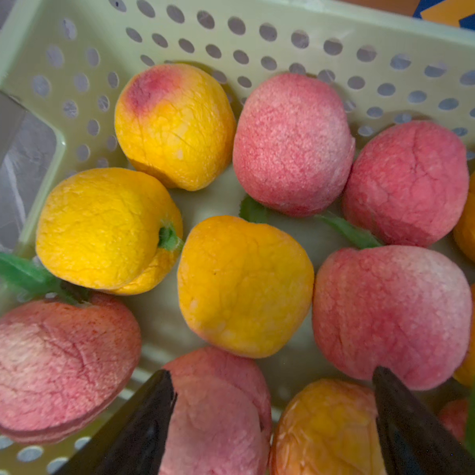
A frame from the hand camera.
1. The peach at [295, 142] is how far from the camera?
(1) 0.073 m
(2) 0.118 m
(2) 0.118 m
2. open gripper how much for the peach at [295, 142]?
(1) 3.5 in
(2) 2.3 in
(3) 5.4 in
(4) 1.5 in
(2) 2.3 in
